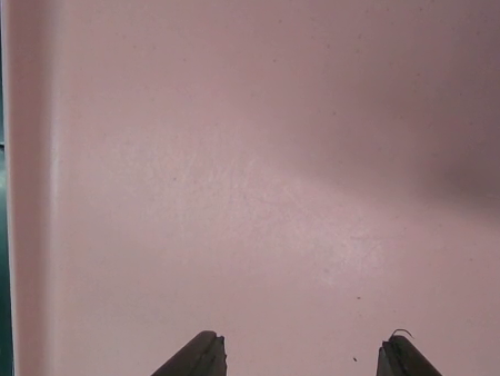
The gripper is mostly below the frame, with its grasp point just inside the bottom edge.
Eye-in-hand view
In my own camera frame, to point at the pink tray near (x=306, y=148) I have to go up.
